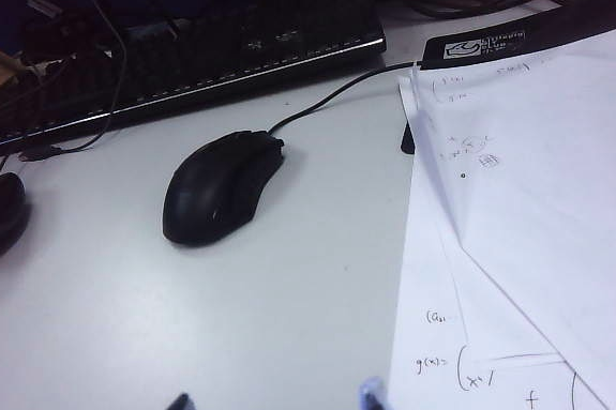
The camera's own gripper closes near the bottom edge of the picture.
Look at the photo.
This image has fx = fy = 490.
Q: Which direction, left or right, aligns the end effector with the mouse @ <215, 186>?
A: left
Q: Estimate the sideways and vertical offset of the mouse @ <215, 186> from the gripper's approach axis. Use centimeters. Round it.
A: left 7, down 8
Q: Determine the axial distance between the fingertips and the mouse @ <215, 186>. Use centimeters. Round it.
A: 23
